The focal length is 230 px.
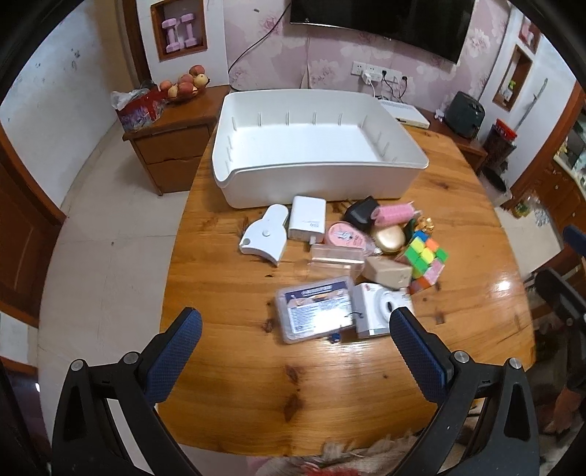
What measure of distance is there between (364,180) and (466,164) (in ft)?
1.38

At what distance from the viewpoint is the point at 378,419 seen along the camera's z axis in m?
0.19

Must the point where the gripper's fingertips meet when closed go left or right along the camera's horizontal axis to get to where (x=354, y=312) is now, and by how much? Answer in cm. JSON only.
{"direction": "right", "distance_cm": 6.3}

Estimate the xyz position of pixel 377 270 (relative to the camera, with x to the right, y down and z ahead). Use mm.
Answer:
(90, 27, 231)

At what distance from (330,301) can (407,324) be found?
0.15 metres

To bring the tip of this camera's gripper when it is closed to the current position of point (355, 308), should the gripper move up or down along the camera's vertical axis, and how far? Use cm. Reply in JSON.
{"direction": "down", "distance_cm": 3.2}

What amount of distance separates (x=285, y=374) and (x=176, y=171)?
1.14m

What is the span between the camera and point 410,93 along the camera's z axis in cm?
112.1

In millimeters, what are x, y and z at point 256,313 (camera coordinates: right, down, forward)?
(-44, 81, 253)

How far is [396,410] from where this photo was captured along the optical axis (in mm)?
197

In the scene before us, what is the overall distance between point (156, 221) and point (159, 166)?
0.31 meters

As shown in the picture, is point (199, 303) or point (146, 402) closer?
point (146, 402)

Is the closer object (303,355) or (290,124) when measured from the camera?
(303,355)

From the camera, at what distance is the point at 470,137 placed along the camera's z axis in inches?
42.10

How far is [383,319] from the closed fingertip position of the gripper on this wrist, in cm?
12.9

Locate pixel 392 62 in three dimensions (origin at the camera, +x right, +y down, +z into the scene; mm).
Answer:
(602, -1116, 937)

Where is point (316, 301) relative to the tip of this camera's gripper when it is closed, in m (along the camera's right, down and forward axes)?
(0.024, 0.025, 0.101)

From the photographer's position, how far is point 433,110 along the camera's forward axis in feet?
3.97

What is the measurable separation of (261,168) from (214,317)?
18.4 cm

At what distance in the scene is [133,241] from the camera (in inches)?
39.70

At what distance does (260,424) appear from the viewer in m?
0.19

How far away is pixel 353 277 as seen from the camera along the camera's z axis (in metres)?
0.26

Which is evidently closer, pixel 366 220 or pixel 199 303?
pixel 199 303

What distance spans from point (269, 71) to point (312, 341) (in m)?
1.37

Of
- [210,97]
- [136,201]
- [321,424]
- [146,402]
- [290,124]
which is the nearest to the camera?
[146,402]

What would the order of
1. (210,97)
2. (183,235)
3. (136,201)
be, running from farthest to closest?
(136,201) → (210,97) → (183,235)

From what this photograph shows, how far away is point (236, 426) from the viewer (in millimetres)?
185
